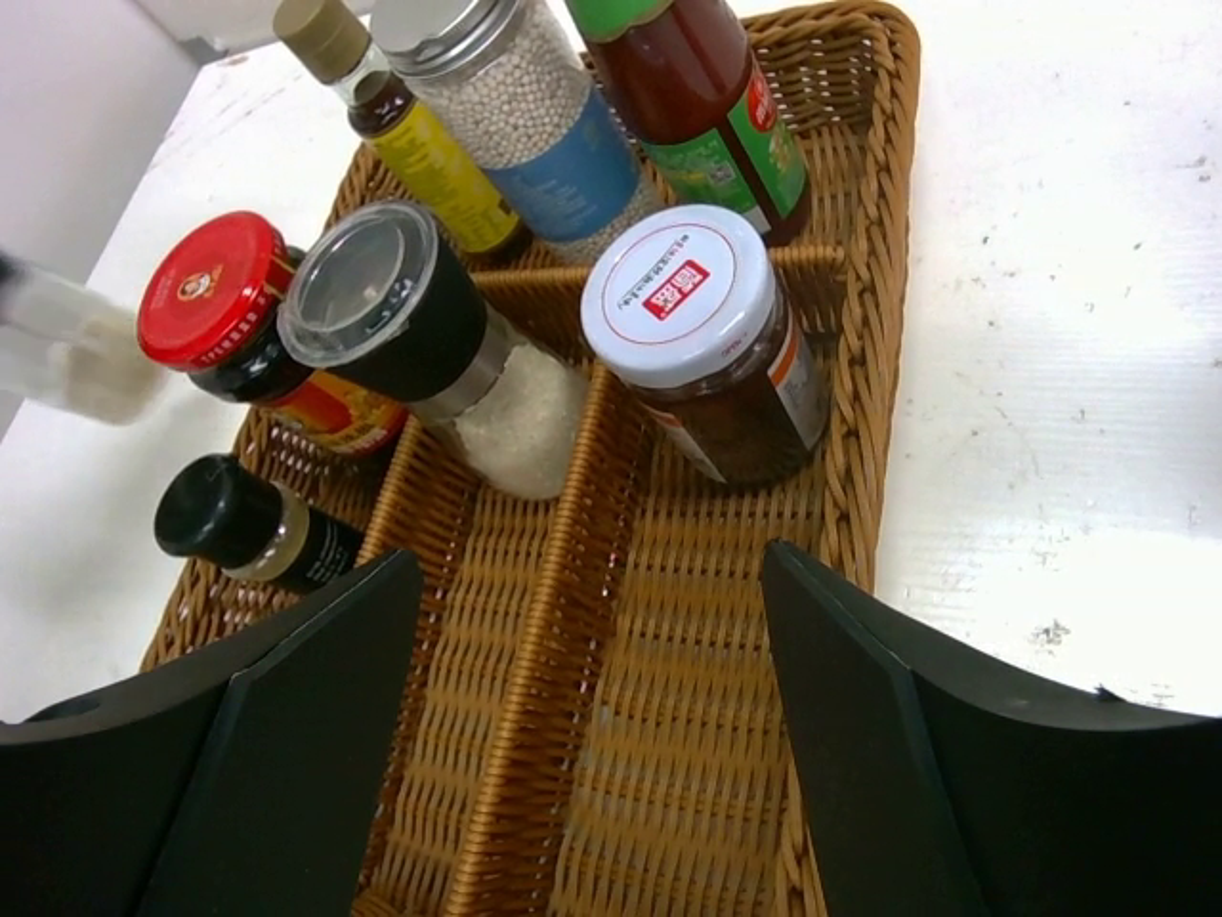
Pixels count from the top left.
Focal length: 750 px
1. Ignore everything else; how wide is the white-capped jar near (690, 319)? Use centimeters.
5.6cm
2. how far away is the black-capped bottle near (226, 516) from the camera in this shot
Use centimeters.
26.7cm
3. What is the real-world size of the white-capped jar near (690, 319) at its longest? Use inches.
4.1in
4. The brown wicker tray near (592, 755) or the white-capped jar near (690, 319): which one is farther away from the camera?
The brown wicker tray
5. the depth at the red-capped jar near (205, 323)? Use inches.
10.2in
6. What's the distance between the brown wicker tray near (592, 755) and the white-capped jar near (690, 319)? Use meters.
0.166m
